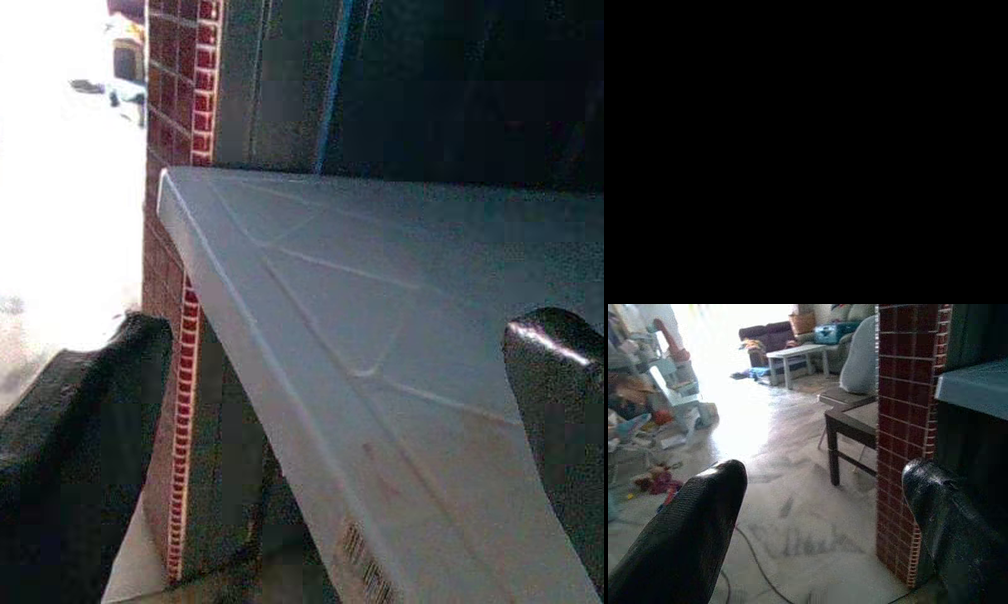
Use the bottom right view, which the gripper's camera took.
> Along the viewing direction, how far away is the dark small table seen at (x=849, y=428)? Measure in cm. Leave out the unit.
100.9
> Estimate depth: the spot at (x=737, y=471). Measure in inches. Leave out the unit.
3.7
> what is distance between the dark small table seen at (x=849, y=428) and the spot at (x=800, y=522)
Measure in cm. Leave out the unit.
46.9
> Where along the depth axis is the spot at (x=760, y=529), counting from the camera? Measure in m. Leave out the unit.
1.133
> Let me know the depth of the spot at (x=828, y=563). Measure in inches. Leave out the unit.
37.1
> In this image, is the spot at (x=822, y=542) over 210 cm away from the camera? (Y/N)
N
